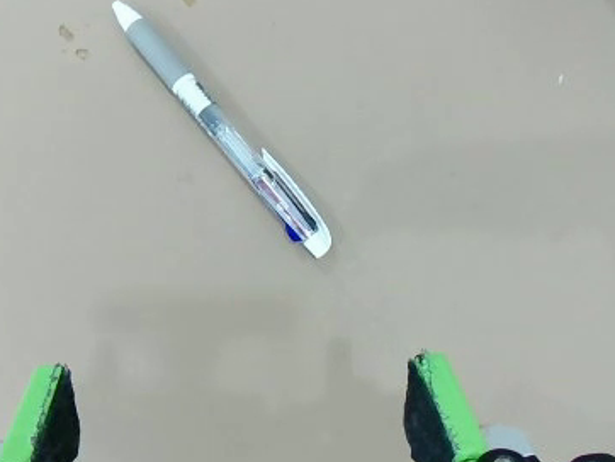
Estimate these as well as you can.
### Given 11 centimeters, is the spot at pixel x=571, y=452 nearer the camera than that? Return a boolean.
false

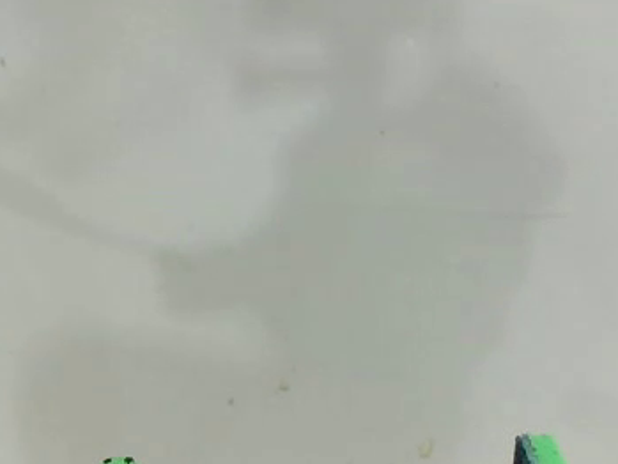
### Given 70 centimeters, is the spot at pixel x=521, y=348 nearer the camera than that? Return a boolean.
true

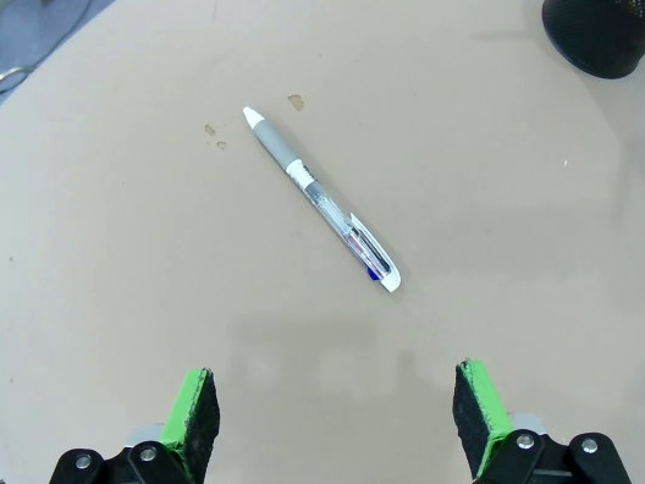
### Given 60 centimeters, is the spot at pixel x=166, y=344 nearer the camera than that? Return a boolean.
true

